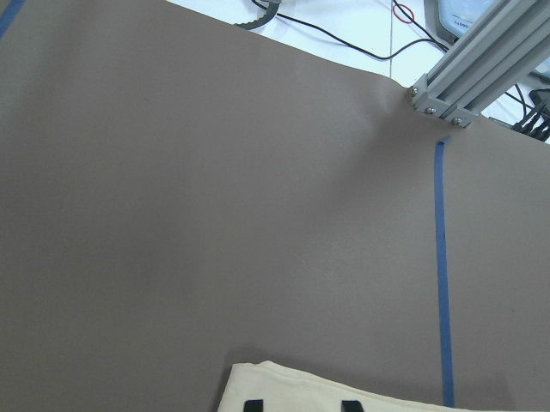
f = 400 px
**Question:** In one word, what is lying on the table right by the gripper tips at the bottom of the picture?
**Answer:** Cloth

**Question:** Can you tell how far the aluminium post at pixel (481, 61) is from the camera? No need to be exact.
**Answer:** approx. 35 cm

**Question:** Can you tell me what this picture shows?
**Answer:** A mostly bare grey-brown tabletop with strips of tape on it, a pale cloth at the bottom edge near the dark gripper tips, and a metal post and some cables at the top.

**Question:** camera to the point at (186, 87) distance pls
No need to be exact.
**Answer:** approx. 34 cm

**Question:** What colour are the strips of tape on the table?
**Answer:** Blue

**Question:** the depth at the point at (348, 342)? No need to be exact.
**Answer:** approx. 29 cm

